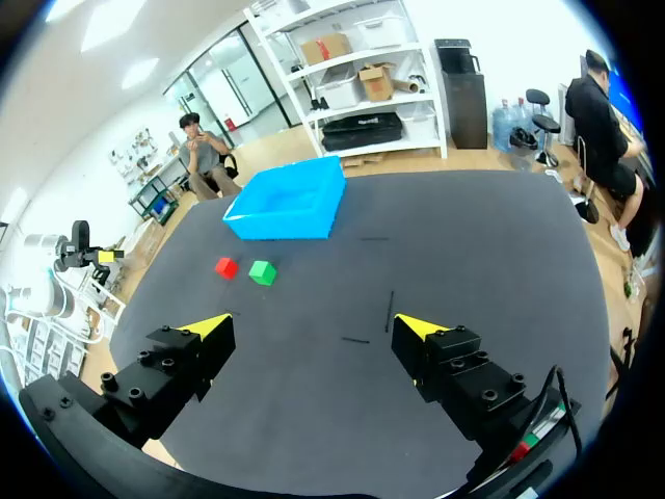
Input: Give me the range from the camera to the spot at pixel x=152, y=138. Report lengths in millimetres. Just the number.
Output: 3026
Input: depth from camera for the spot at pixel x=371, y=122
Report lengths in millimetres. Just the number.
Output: 1680
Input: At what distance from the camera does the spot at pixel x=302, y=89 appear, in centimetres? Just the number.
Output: 288.1
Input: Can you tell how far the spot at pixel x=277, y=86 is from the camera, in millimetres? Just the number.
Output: 2956
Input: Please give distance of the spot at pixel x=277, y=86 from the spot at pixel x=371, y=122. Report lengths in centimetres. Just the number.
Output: 231.4
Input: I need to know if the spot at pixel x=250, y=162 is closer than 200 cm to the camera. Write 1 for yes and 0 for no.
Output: 0
